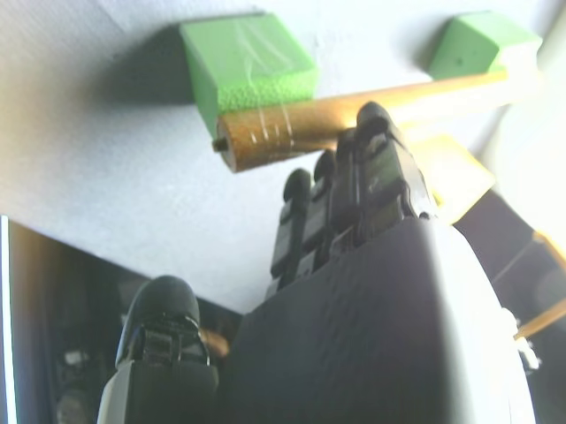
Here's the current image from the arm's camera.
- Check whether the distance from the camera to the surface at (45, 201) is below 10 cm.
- no
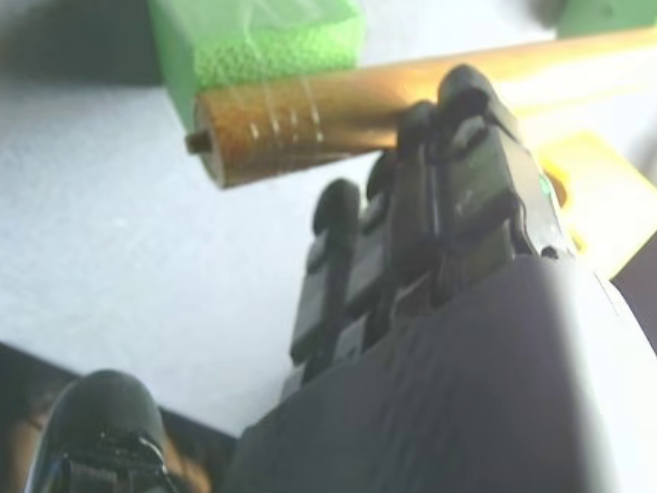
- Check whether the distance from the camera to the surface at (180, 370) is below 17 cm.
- no
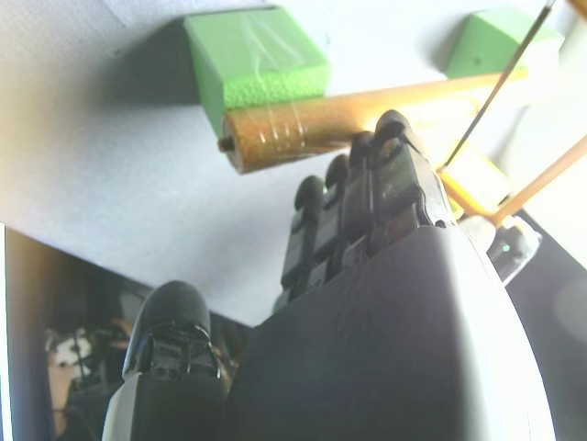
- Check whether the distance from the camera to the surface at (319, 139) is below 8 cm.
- no
